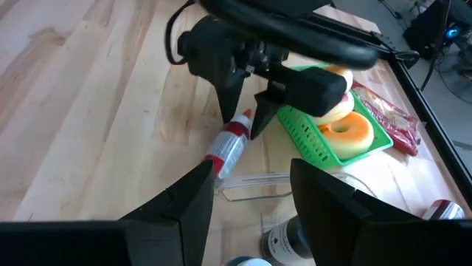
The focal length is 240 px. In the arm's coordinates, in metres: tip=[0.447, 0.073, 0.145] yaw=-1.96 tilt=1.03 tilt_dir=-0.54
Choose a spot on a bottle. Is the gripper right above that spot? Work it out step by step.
Bottle: at (225, 151)
Where the gripper would land: (204, 246)
Gap right in the picture ≈ 0.009 m
Gap up in the picture ≈ 0.088 m
Picture right, in the arm's axes = (cos(yaw), sin(yaw)) = (cos(-1.96), sin(-1.96)) = (-0.379, -0.925)
Picture up, in the arm's axes = (-sin(yaw), cos(yaw)) = (0.925, -0.379)
Move = gap right * picture right + gap up * picture up = 0.009 * (-0.379, -0.925) + 0.088 * (0.925, -0.379) = (0.078, -0.042) m
Target = tip + move = (0.447, 0.073) + (0.078, -0.042) = (0.525, 0.031) m
Distance to move = sqrt(0.078^2 + (-0.042)^2) = 0.089 m
Lined up (within 0.02 m)? 0.089 >= 0.02, so no
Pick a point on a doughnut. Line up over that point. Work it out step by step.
Doughnut: at (348, 134)
Where the gripper would land: (204, 246)
Gap right in the picture ≈ 0.167 m
Gap up in the picture ≈ 0.131 m
Picture right, in the arm's axes = (cos(yaw), sin(yaw)) = (cos(-1.96), sin(-1.96)) = (-0.379, -0.925)
Picture up, in the arm's axes = (-sin(yaw), cos(yaw)) = (0.925, -0.379)
Move = gap right * picture right + gap up * picture up = 0.167 * (-0.379, -0.925) + 0.131 * (0.925, -0.379) = (0.058, -0.204) m
Target = tip + move = (0.447, 0.073) + (0.058, -0.204) = (0.505, -0.131) m
Distance to move = sqrt(0.058^2 + (-0.204)^2) = 0.212 m
Lined up to begin with (within 0.02 m)? 0.212 >= 0.02, so no
